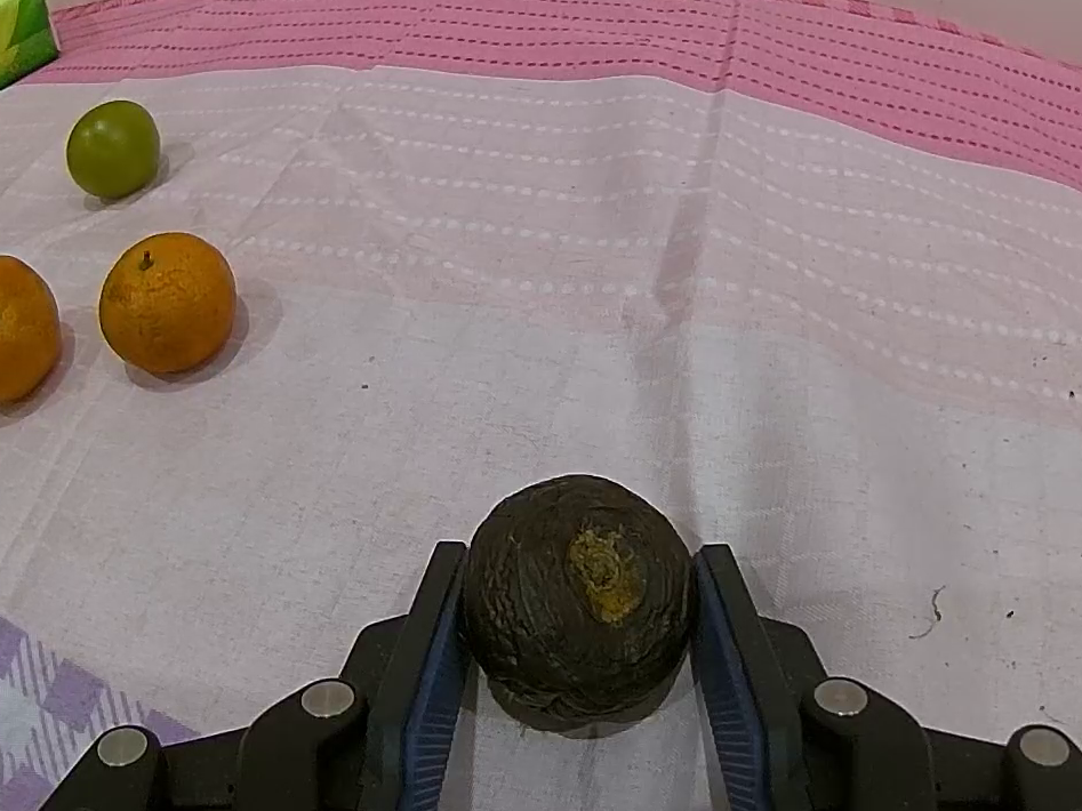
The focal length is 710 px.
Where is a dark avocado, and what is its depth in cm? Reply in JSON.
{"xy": [576, 596], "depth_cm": 9.6}
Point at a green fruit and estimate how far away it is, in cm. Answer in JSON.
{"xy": [113, 147], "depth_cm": 19.3}
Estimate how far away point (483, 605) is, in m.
0.10
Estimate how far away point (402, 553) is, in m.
0.13
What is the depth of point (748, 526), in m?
0.13
